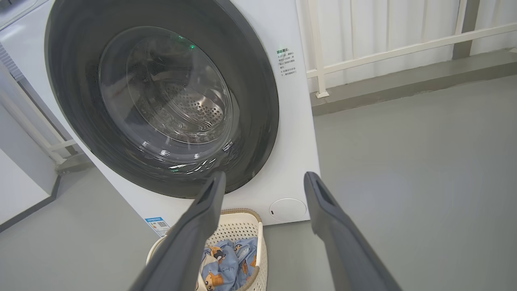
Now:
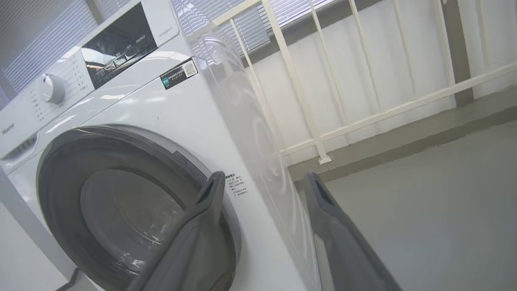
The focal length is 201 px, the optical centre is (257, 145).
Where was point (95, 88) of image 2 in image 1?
out of view
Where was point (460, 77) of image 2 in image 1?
[466, 28]
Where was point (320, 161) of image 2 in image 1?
[317, 95]
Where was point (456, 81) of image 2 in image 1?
[463, 30]
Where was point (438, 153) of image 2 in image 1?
[429, 97]
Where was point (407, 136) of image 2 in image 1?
[404, 79]
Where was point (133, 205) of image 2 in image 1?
[155, 89]
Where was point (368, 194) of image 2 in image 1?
[361, 125]
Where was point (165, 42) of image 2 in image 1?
out of view
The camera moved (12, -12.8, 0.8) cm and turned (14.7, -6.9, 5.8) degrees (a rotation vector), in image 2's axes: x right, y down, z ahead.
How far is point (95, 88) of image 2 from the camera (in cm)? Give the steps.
In image 1: out of view, so can't triangulate
Depth ≈ 35.8 cm
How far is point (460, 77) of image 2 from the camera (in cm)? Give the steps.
In image 1: (466, 28)
Lens distortion: too large to triangulate
Depth ≈ 96.9 cm
